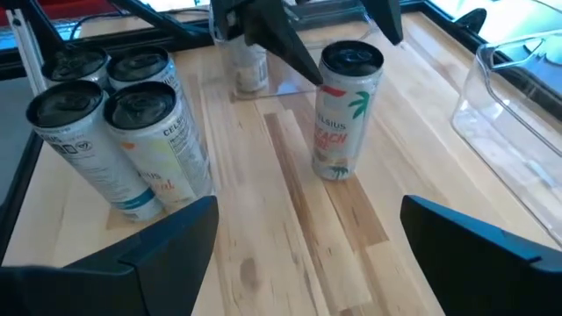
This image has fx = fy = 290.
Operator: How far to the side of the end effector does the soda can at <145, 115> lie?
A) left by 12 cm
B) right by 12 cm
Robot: A
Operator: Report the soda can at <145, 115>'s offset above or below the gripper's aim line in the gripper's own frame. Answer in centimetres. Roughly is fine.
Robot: up by 1 cm
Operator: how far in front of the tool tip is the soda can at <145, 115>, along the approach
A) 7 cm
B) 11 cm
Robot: B
